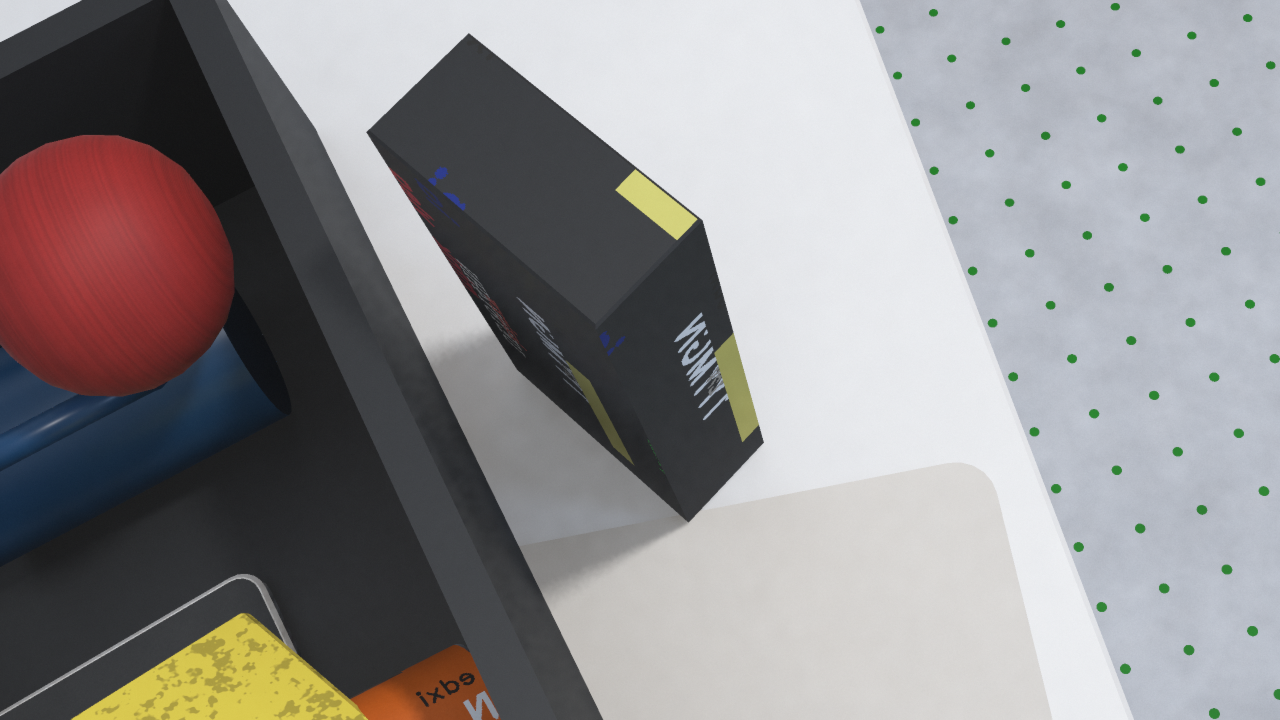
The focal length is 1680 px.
pixel (x=498, y=165) further from lens than pixel (x=245, y=454)
=> No.
Which of pixel (x=215, y=431) or the box located at (x=578, y=271) is the shorter distance from the camera?
=> The box located at (x=578, y=271).
In terms of distance from the camera, by what margin does pixel (x=221, y=664) exceed pixel (x=634, y=297)? Roughly is fine.
=> 83 mm.
